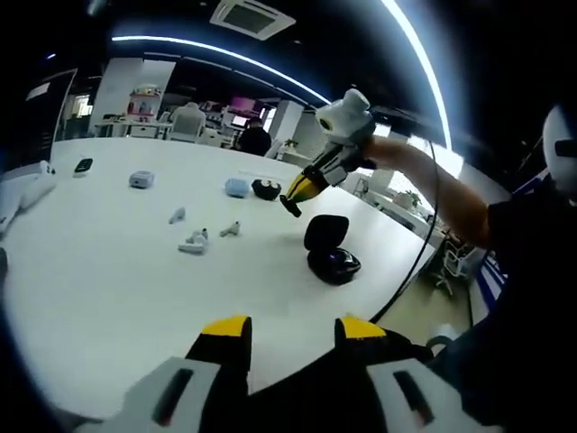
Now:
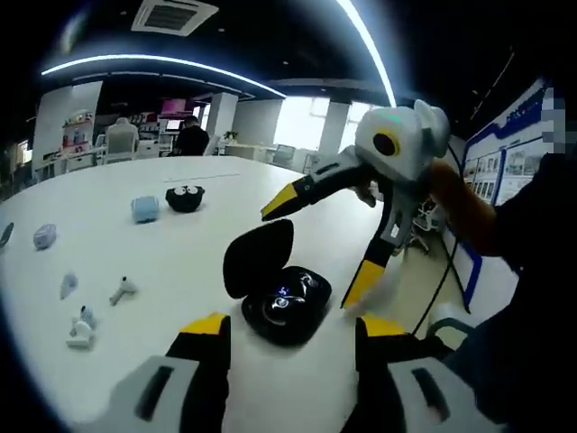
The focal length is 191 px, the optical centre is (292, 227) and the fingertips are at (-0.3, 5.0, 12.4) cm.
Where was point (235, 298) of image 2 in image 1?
[309, 252]
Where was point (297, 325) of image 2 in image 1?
[336, 274]
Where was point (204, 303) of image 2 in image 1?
[284, 259]
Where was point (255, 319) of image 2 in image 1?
[314, 265]
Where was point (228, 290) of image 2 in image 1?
[305, 245]
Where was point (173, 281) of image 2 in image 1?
[265, 237]
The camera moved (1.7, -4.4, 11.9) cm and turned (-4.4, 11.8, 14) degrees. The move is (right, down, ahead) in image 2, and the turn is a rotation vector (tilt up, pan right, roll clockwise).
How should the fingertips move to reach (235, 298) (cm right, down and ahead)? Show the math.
Match in image 1: (309, 252)
Lens distortion: too large to triangulate
Depth by eye ≈ 14.3 cm
Right of the camera ≈ -4.6 cm
Down from the camera ≈ 5.7 cm
Offset = (right, down, depth) - fingertips = (-4.6, 5.7, 14.3) - (-0.3, 5.0, 12.4) = (-4.3, 0.7, 1.9) cm
Between the fingers? no
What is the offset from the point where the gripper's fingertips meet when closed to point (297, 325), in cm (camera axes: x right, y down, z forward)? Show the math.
Match in image 1: (336, 274)
Lens distortion: too large to triangulate
Depth by eye ≈ 13.0 cm
Right of the camera ≈ 0.4 cm
Down from the camera ≈ 7.3 cm
Offset = (right, down, depth) - fingertips = (0.4, 7.3, 13.0) - (-0.3, 5.0, 12.4) = (0.7, 2.3, 0.6) cm
Between the fingers? no
